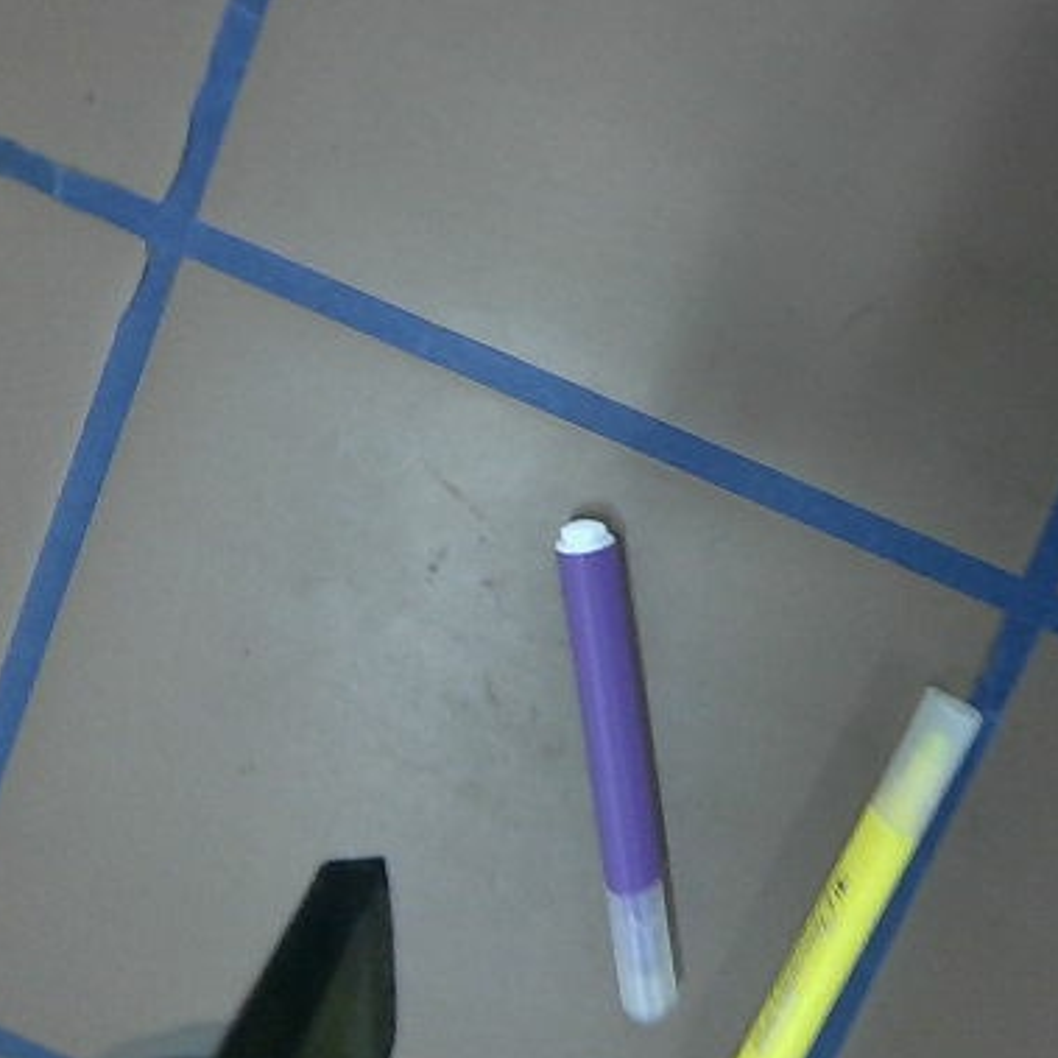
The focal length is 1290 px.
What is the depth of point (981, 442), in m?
0.333
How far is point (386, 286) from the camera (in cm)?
33.6
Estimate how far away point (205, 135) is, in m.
0.334
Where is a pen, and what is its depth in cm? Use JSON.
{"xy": [593, 573], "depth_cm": 33.2}
